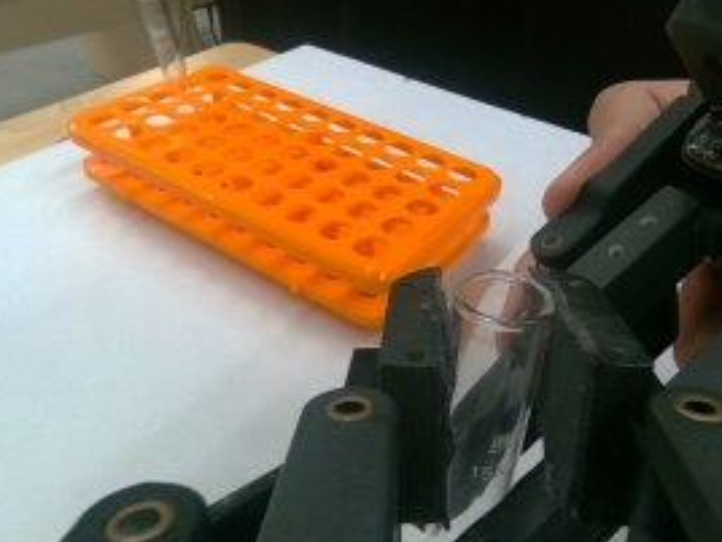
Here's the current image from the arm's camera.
**What's your best estimate of how long the orange rack is? I need it in cm.**
24.4cm

**How far is the test tube @ [173, 49] from where the picture was taken? I need it in cm.**
34.4cm

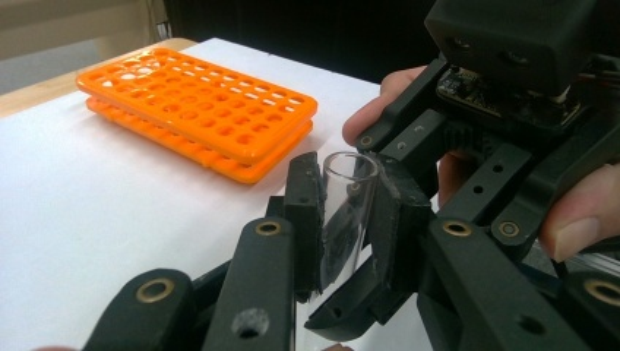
**How far is the orange rack from where the picture was taken? I need it in cm.**
30.2cm

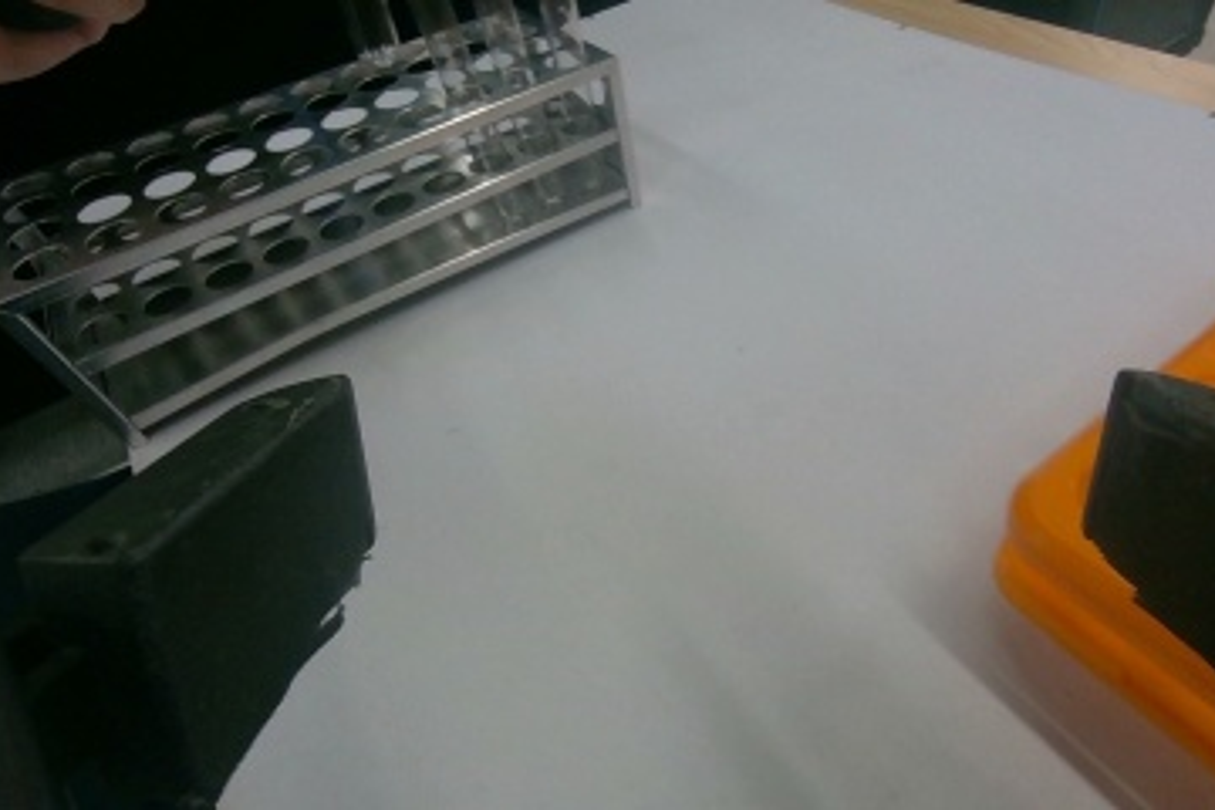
**How far is the metal rack from where the picture was taken? I need it in cm.**
30.8cm

